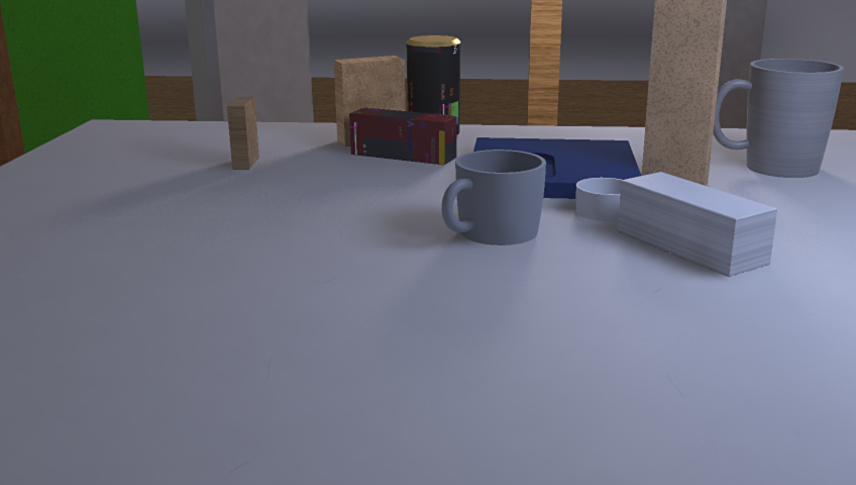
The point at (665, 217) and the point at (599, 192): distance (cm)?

13.4

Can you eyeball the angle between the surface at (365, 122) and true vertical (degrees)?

0

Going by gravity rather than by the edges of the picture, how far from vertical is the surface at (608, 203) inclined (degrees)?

2

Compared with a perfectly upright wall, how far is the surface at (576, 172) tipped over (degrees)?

90

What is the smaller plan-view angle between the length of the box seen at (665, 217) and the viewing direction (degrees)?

32

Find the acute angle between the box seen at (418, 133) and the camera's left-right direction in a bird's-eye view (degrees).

24

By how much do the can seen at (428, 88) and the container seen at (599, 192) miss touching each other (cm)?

28.6

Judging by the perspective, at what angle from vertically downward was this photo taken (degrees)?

70

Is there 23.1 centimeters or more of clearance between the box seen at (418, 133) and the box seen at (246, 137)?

No

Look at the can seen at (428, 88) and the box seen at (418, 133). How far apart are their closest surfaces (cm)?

5.3

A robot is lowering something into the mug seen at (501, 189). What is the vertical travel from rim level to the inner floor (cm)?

6.3

